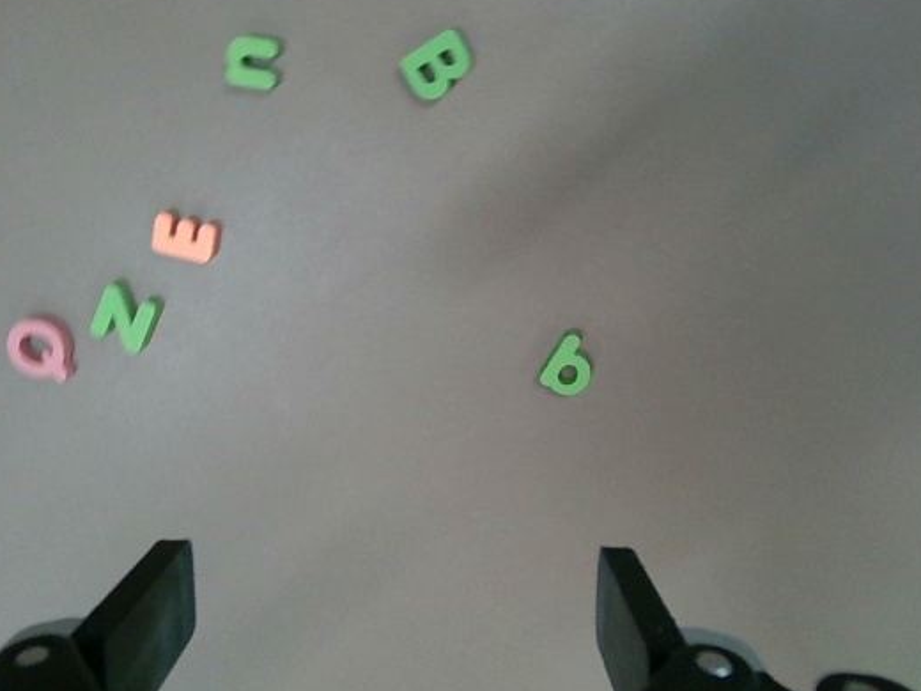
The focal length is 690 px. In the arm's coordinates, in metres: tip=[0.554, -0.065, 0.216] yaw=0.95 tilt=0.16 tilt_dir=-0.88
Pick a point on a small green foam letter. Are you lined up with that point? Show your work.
Small green foam letter: pixel (565, 374)
Going straight down, the gripper lands at: (436, 338)
Offset right in the picture ≈ 0.071 m
Offset up in the picture ≈ -0.022 m
Picture right, in the arm's axes = (cos(yaw), sin(yaw)) = (cos(0.95), sin(0.95)) = (0.582, 0.813)
Picture up, in the arm's axes = (-sin(yaw), cos(yaw)) = (-0.813, 0.582)
Move = offset right * picture right + offset up * picture up = 0.071 * (0.582, 0.813) + (-0.022) * (-0.813, 0.582) = (0.059, 0.045) m
Goal = tip + move = (0.554, -0.065) + (0.059, 0.045) = (0.613, -0.020) m
Length of the move = sqrt(0.059^2 + 0.045^2) = 0.074 m
Lined up (within 0.02 m)? 0.074 >= 0.02, so no
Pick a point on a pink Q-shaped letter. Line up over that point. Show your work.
Pink Q-shaped letter: pixel (54, 362)
Going straight down, the gripper lands at: (436, 338)
Offset right in the picture ≈ -0.214 m
Offset up in the picture ≈ -0.010 m
Picture right, in the arm's axes = (cos(yaw), sin(yaw)) = (cos(0.95), sin(0.95)) = (0.582, 0.813)
Picture up, in the arm's axes = (-sin(yaw), cos(yaw)) = (-0.813, 0.582)
Move = offset right * picture right + offset up * picture up = -0.214 * (0.582, 0.813) + (-0.010) * (-0.813, 0.582) = (-0.116, -0.180) m
Goal = tip + move = (0.554, -0.065) + (-0.116, -0.180) = (0.438, -0.245) m
Length of the move = sqrt((-0.116)^2 + (-0.180)^2) = 0.214 m
Lined up to begin with (within 0.02 m)? 0.214 >= 0.02, so no
